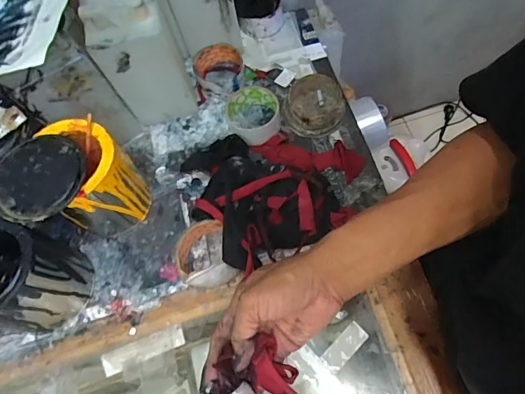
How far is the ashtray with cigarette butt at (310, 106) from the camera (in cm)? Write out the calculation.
Endpoints: (314, 73), (314, 139)
Real size ≈ 10.6 cm
Size in pixels = 139 − 73 = 66 px
Focal length ≈ 410 px
Distance from the camera = focal length × real size ÷ size in pixels = 410 × 10.6 ÷ 66 = 65.8 cm
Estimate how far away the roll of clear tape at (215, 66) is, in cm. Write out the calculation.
Endpoints: (193, 68), (243, 68)
Real size ≈ 8.5 cm
Size in pixels = 243 − 193 = 50 px
Distance from the camera = focal length × real size ÷ size in pixels = 410 × 8.5 ÷ 50 = 69.7 cm
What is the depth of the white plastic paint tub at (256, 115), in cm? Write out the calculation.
Endpoints: (254, 85), (254, 146)
Real size ≈ 9.7 cm
Size in pixels = 146 − 85 = 61 px
Distance from the camera = focal length × real size ÷ size in pixels = 410 × 9.7 ÷ 61 = 65.2 cm
